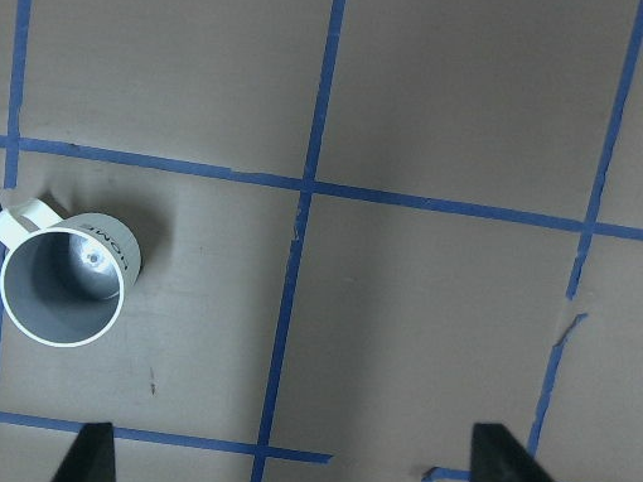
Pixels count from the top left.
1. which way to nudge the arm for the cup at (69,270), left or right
Going by the photo, left.
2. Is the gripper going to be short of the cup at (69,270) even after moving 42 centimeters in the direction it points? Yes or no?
No.
